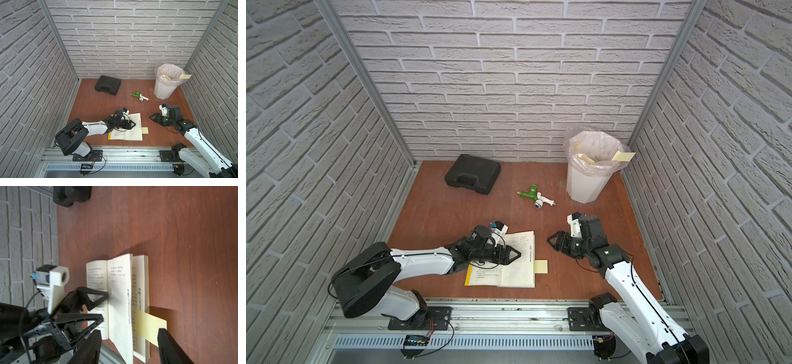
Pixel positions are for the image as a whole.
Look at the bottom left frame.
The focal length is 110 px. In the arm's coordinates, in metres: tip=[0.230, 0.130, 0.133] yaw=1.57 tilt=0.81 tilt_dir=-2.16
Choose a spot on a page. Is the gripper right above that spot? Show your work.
Page: pixel (119, 310)
Spot straight below the gripper: (178, 302)
Offset right in the picture: about -0.132 m
Offset up in the picture: about -0.040 m
Picture right, in the arm's axes = (cos(yaw), sin(yaw)) = (cos(1.57), sin(1.57)) = (0.001, 1.000)
Picture up, in the arm's axes = (-sin(yaw), cos(yaw)) = (-1.000, 0.001)
Move = offset right * picture right + offset up * picture up = -0.132 * (0.001, 1.000) + (-0.040) * (-1.000, 0.001) = (0.040, -0.132) m
Goal = tip + move = (0.230, 0.130) + (0.040, -0.132) = (0.270, -0.002) m
Length of the move = sqrt(0.040^2 + (-0.132)^2) = 0.138 m
Lined up (within 0.02 m)? 0.138 >= 0.02, so no
